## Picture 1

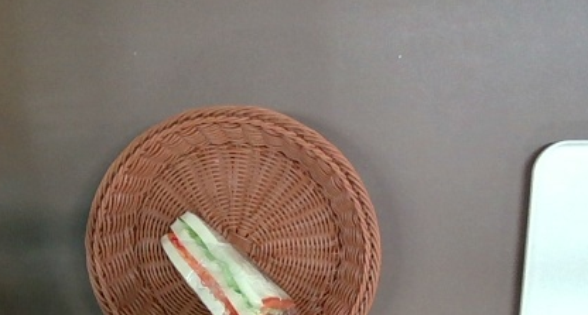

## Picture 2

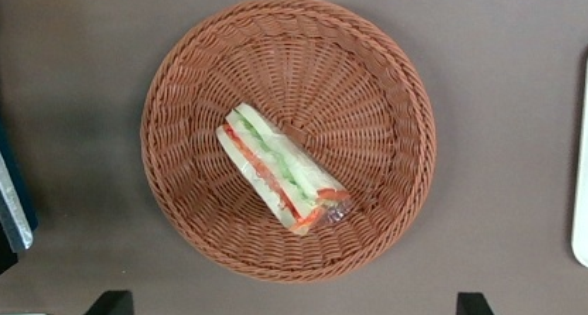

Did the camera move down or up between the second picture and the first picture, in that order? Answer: up
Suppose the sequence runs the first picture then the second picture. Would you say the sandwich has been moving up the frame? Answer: yes
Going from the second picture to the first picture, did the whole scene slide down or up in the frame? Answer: down
